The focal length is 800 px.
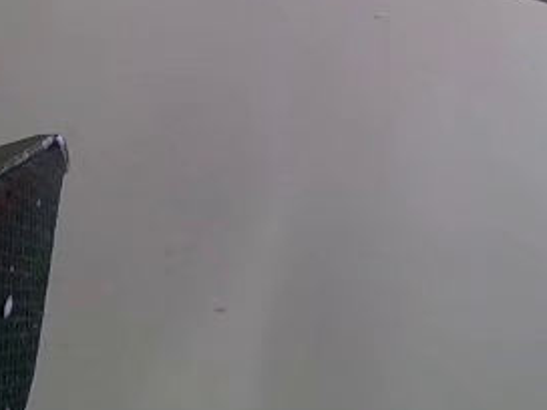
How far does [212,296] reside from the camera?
16.1cm

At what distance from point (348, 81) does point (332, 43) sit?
0.045 feet

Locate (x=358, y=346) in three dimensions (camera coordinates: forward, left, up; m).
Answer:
(0.161, -0.017, -0.027)

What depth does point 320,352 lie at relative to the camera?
15.9 centimetres

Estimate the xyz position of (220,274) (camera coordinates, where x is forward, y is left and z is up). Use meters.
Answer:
(0.164, 0.011, -0.014)

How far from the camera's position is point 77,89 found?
0.18 metres

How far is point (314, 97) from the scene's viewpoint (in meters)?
0.20

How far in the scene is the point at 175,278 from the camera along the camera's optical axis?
6.34 inches

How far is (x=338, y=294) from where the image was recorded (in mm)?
167

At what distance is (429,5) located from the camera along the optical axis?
224mm

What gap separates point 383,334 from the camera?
16.3cm

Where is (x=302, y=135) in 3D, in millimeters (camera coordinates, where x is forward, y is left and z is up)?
(190, -7, 17)

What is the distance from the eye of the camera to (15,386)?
81 millimetres
